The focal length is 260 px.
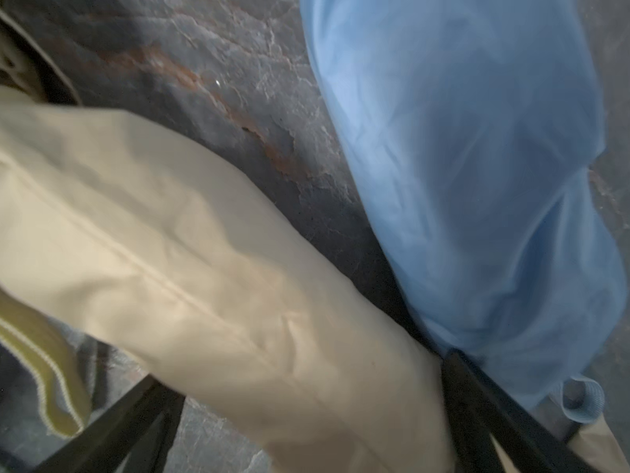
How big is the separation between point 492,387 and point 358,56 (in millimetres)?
92

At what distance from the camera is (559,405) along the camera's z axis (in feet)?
0.517

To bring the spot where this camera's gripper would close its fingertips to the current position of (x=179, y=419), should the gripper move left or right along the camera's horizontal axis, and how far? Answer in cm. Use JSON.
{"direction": "left", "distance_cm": 4.4}

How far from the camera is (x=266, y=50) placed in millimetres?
100

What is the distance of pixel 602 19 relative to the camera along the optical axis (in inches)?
4.97

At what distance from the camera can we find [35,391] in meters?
0.104

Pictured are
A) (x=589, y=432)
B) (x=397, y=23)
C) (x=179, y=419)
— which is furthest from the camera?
(x=589, y=432)

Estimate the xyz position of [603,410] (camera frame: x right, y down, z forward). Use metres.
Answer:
(0.163, 0.091, 0.158)

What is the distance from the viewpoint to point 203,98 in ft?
0.324

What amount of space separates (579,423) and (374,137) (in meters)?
0.203

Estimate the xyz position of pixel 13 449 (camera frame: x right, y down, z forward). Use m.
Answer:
(-0.122, 0.080, 0.105)

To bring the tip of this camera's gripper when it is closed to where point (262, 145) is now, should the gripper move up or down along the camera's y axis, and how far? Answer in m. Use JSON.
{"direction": "up", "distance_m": 0.083}

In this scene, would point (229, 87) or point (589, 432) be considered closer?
point (229, 87)

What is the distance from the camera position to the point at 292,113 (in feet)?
0.347

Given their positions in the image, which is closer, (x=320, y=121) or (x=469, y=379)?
(x=469, y=379)

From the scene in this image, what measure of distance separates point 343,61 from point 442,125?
32 mm

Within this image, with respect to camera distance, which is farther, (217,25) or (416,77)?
(217,25)

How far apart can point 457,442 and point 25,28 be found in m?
0.189

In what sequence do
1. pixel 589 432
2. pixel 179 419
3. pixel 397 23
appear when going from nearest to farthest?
pixel 397 23 < pixel 179 419 < pixel 589 432

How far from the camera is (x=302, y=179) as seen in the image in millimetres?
111

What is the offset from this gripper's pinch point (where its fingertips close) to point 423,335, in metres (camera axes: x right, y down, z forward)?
(0.044, -0.013, 0.007)

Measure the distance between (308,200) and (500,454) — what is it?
0.092 metres

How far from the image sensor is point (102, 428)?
0.061 metres

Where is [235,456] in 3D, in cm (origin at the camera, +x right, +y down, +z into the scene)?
(-3.8, 9.6, 12.5)

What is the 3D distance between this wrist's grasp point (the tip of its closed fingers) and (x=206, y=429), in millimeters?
62

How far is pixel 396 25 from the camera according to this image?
7.0 centimetres

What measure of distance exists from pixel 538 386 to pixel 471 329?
0.038 metres
